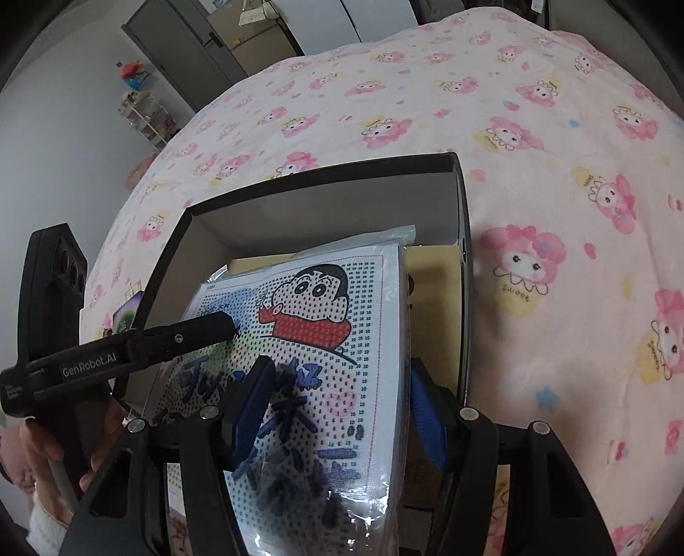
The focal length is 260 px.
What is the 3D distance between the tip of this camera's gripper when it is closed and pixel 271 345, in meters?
0.037

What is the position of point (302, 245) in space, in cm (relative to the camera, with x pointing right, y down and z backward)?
(-4.0, -5.2, -29.1)

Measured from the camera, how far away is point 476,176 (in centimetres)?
24.5

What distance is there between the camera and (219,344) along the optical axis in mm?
154

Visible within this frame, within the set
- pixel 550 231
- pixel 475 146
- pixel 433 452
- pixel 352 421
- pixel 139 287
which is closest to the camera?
pixel 433 452

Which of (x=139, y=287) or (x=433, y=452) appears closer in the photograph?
(x=433, y=452)

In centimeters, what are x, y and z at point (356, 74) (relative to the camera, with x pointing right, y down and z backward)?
(4.5, -54.4, -49.1)

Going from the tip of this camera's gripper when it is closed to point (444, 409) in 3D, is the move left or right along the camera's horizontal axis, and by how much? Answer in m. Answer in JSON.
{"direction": "right", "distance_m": 0.033}

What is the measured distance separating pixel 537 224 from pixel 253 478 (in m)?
0.290

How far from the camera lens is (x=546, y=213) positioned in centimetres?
19.3

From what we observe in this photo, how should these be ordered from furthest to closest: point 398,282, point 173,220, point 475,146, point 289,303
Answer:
point 173,220, point 475,146, point 289,303, point 398,282

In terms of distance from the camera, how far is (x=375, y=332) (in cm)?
11.1

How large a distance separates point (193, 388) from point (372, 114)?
46.2 cm

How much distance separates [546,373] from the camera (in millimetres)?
145

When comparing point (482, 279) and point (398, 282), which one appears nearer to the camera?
point (398, 282)

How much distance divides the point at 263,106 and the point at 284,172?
435 mm

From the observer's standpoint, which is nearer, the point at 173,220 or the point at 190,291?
the point at 190,291

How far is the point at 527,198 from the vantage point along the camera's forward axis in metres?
0.208

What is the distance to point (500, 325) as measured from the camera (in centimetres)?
17.9

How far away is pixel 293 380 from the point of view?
113 mm

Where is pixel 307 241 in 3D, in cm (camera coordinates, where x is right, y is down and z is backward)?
(-3.4, -5.6, -28.2)

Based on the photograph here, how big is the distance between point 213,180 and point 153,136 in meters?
2.208

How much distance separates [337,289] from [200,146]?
80.7cm

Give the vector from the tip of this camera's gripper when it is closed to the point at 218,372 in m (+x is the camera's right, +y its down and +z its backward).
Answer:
(-0.072, 0.011, -0.009)

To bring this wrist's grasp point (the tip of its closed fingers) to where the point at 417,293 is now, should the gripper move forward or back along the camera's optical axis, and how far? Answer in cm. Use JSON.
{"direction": "forward", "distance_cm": 8.0}

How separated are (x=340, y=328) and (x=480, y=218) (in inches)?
7.67

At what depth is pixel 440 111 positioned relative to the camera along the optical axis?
316 mm
